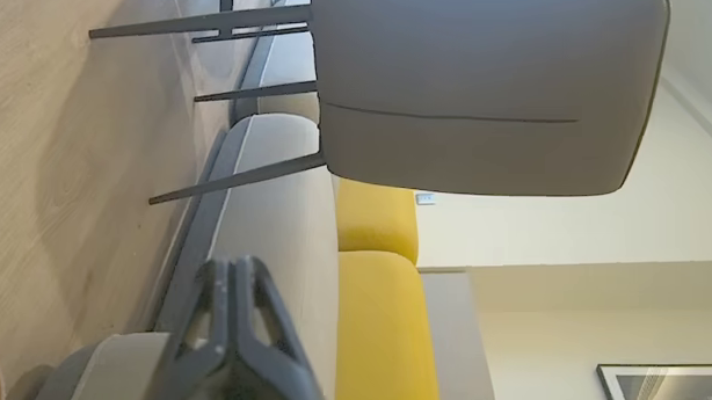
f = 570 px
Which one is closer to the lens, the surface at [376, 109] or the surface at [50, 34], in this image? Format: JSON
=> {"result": "surface at [50, 34]"}
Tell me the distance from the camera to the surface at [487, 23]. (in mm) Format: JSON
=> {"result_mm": 968}
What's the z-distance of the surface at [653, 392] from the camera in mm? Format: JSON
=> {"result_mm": 2797}
